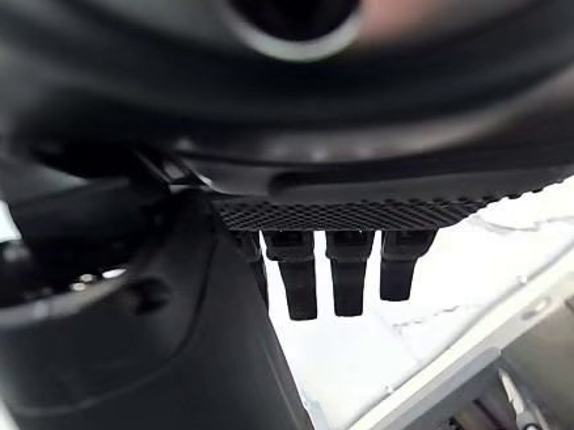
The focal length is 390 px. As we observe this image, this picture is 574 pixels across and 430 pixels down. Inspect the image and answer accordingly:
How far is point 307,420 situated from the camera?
8.2cm

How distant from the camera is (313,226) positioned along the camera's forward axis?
0.087 metres

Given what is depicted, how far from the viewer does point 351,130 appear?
0.053 meters

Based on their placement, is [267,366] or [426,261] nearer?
[267,366]

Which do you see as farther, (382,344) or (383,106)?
(382,344)

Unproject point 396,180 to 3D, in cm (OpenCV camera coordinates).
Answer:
(1.7, -0.5, 6.1)

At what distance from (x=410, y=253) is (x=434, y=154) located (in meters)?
0.089

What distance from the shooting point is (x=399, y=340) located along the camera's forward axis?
540mm

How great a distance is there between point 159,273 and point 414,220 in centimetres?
5.4

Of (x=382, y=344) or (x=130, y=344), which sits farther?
(x=382, y=344)

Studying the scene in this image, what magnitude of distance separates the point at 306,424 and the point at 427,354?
50.8 cm

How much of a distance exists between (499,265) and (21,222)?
52.1cm

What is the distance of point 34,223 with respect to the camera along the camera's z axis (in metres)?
0.056

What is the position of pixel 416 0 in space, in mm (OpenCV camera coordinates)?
(14, -22, 44)

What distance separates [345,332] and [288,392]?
0.535 metres

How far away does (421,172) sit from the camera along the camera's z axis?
0.194 ft

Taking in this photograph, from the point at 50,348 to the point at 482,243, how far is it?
51.6cm

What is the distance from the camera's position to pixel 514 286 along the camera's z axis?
1.526 ft

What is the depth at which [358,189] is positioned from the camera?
0.208 feet

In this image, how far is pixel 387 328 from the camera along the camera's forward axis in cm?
54.7

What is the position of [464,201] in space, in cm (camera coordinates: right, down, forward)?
(3.2, -0.3, 6.9)
